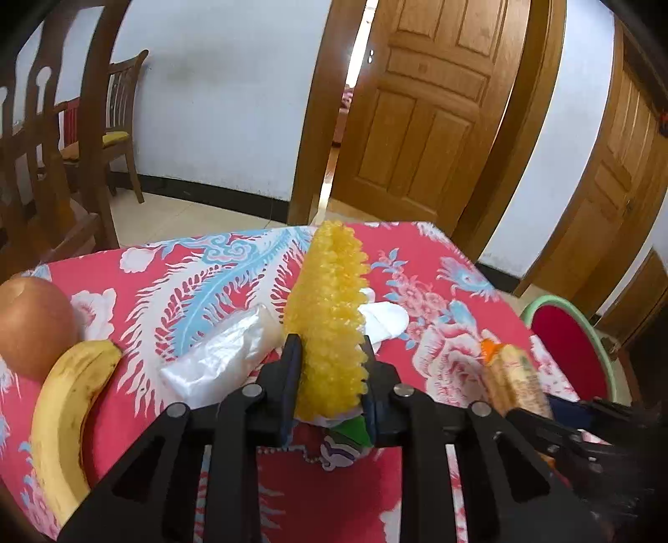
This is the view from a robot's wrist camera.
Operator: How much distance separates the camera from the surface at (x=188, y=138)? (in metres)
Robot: 1.035 metres
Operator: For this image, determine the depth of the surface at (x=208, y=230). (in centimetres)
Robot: 112.7 centimetres
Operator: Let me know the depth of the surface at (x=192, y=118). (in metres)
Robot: 0.963 metres
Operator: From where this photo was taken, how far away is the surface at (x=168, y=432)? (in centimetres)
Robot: 5.4 centimetres
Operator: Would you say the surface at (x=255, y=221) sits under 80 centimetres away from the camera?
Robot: no
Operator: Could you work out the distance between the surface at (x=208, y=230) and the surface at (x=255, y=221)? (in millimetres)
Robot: 245 millimetres
